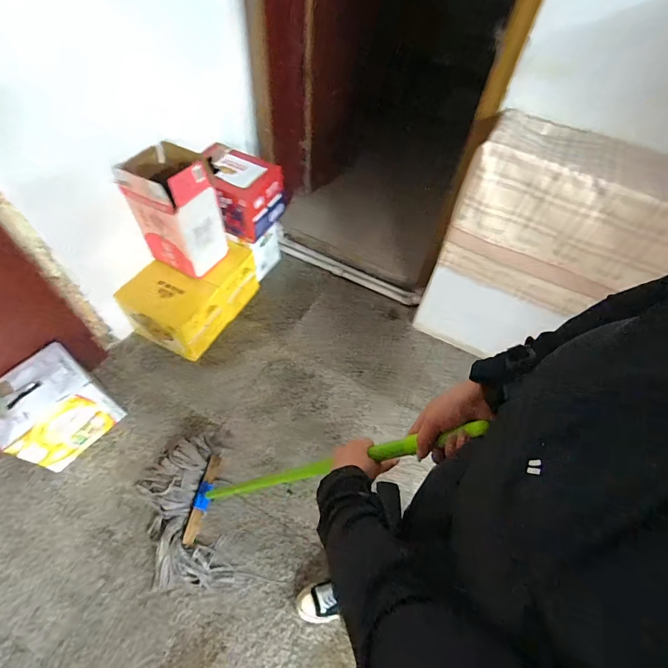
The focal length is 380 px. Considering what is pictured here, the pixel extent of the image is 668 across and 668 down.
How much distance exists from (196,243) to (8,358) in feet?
2.637

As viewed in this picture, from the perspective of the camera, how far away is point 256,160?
155.5cm

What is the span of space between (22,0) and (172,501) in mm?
1660

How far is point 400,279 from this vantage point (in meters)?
1.978

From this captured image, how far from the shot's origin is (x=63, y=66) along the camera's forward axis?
1.349 metres

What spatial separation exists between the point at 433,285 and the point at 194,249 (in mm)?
963

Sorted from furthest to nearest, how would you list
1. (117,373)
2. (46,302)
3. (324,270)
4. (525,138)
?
(324,270) > (117,373) > (46,302) > (525,138)

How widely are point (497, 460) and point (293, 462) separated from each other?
1.097 metres

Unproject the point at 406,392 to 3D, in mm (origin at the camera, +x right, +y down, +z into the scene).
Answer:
(310, 251, 1605)

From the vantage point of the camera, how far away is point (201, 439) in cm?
139.1

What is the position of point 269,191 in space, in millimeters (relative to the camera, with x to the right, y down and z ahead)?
(-267, -590, 1556)

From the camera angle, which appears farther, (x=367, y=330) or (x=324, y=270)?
(x=324, y=270)

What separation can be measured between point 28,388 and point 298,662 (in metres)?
1.153

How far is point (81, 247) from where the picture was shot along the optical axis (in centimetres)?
147.5

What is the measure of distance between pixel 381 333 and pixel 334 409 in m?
0.470

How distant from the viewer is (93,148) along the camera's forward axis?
1557 mm

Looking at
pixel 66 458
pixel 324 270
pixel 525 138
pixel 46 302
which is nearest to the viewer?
pixel 525 138

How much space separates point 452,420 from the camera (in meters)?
0.463

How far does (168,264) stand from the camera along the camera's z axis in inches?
60.62

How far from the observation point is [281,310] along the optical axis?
1817 mm

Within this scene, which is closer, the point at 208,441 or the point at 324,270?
the point at 208,441

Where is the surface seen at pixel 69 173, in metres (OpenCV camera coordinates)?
(-1.066, -0.647, 1.514)
